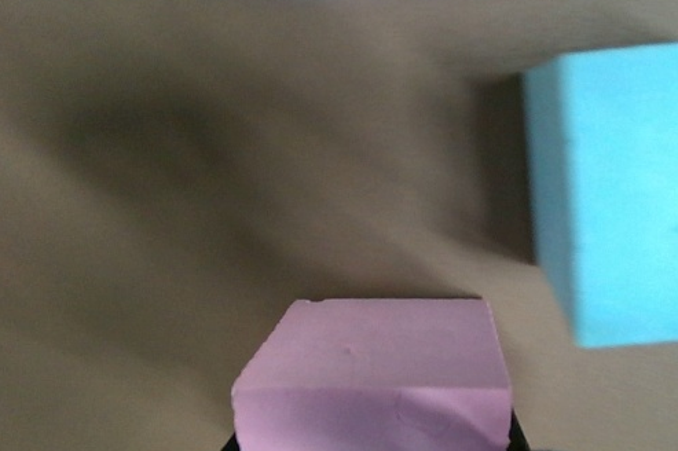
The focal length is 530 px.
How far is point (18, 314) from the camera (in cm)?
18.2
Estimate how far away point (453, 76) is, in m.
0.159
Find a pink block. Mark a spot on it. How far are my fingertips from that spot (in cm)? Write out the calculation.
Where the fingertips would meet: pixel (383, 417), depth ~ 16.4 cm
Pink block: pixel (374, 406), depth ~ 11.4 cm
Ahead = object depth - fingertip depth = 11.4 - 16.4 = -5.0 cm
Right of the fingertips ~ 0.1 cm
Down from the fingertips ~ -2.0 cm
Straight-line distance = sqrt(ahead**2 + right**2 + down**2) = sqrt((-5.0)**2 + 0.1**2 + (-2.0)**2) = 5.4 cm
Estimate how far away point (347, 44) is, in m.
0.158
